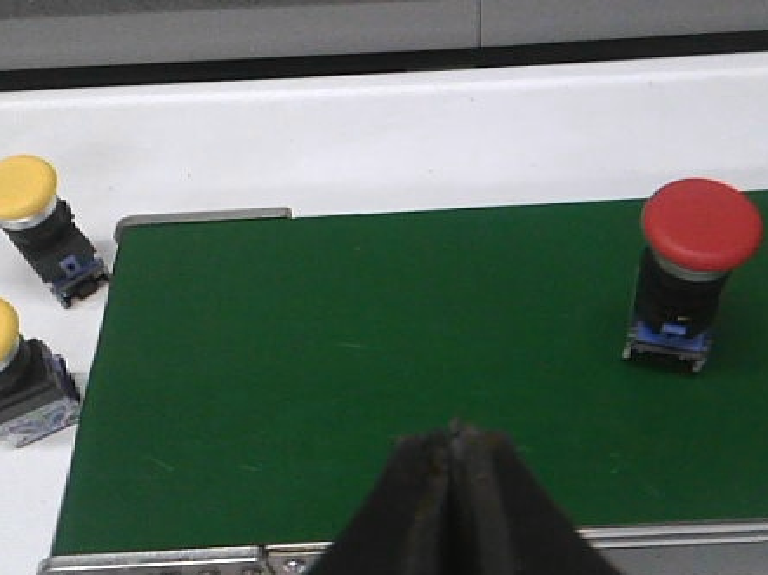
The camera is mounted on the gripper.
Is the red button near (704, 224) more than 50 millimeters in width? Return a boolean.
false
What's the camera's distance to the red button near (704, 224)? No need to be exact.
281 millimeters
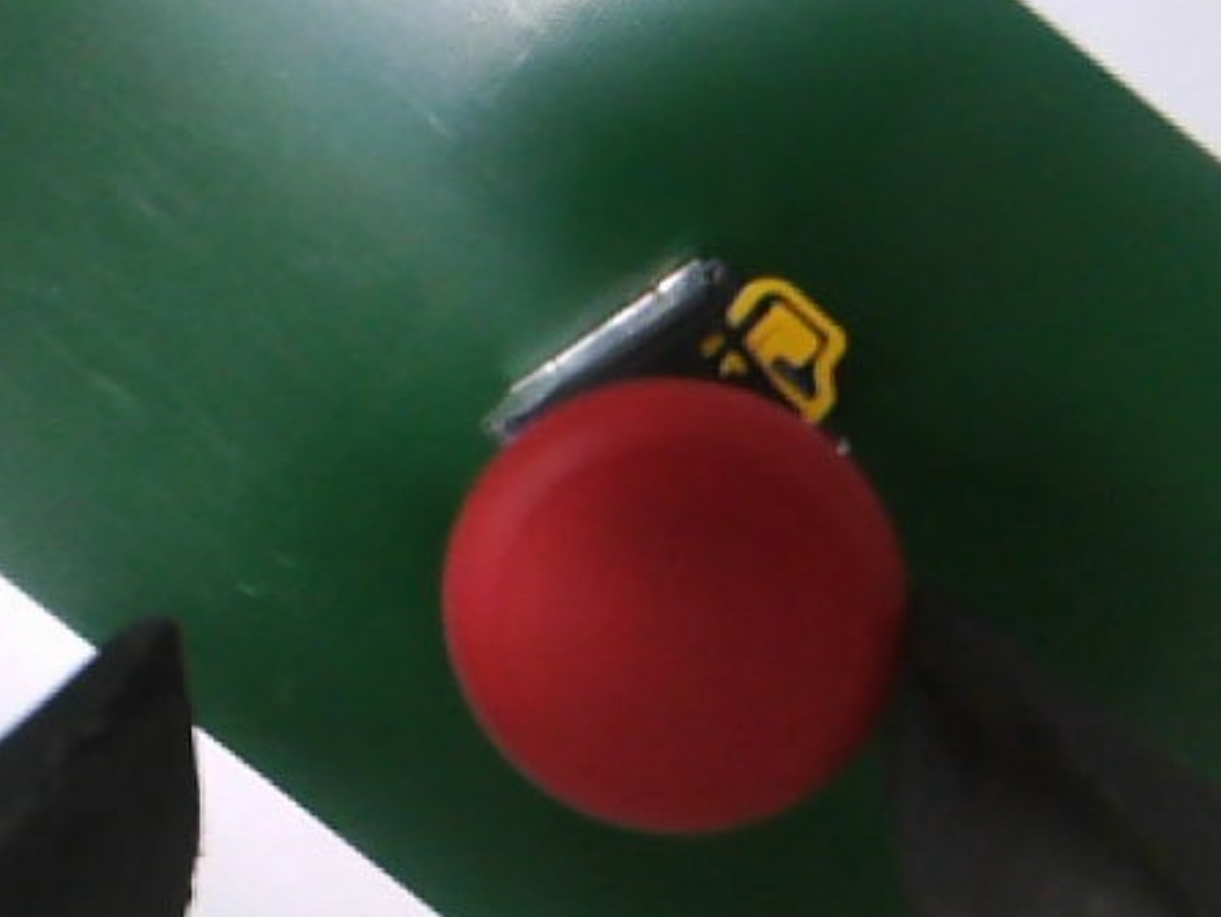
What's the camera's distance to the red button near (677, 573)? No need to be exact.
111 millimeters
